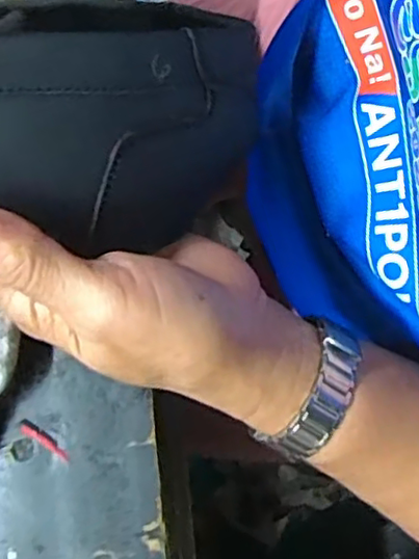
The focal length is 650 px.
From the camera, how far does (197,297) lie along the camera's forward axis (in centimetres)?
22.5

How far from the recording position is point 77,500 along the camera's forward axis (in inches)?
13.58

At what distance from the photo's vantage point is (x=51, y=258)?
0.213m

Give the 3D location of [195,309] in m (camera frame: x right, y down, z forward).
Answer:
(-0.004, 0.009, 0.222)

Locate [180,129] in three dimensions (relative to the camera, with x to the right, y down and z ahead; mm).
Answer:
(-11, -58, 242)

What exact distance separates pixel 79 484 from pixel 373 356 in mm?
164

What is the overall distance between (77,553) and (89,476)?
0.115 feet

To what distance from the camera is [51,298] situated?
0.707ft

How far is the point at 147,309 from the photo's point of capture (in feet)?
0.703

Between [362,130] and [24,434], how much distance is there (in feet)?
0.741

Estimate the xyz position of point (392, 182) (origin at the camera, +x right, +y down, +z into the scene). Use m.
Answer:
(0.082, -0.044, 0.278)

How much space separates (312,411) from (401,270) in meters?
0.072

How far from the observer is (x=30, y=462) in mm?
347

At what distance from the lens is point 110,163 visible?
0.746 ft

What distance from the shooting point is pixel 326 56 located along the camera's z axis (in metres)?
0.297

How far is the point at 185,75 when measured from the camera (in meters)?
0.234
